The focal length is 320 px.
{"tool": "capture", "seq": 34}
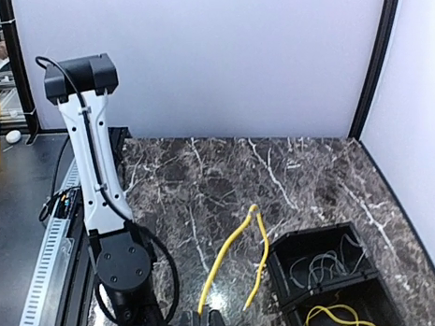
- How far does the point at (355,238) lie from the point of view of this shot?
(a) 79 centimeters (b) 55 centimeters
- b
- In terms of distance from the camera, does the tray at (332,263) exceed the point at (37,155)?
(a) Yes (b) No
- b
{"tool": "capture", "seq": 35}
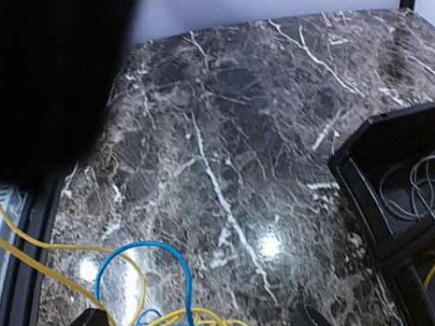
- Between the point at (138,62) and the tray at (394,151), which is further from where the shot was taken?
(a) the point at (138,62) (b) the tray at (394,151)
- a
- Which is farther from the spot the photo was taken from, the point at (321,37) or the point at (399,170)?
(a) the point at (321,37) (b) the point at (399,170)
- a
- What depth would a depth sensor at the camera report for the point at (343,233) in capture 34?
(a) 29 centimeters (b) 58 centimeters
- b
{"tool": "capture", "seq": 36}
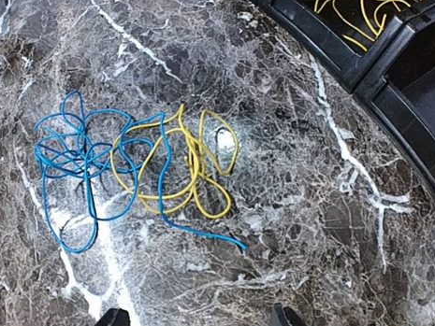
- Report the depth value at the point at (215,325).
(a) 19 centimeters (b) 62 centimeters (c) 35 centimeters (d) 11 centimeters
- a
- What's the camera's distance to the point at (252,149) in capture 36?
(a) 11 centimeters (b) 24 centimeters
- b
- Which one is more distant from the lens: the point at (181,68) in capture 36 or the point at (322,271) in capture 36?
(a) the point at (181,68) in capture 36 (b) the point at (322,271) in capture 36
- a
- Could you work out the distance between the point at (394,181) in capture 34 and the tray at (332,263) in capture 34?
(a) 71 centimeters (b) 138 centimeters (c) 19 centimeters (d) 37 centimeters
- d
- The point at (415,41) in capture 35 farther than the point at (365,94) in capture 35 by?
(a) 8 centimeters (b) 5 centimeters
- a
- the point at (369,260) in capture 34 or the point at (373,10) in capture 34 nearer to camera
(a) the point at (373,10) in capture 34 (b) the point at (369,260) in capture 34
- b
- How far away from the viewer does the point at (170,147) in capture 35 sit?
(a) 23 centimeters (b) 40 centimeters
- b
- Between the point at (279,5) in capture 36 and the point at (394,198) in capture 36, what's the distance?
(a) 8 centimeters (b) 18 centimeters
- b
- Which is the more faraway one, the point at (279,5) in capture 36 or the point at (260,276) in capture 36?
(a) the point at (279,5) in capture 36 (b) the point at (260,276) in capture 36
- a
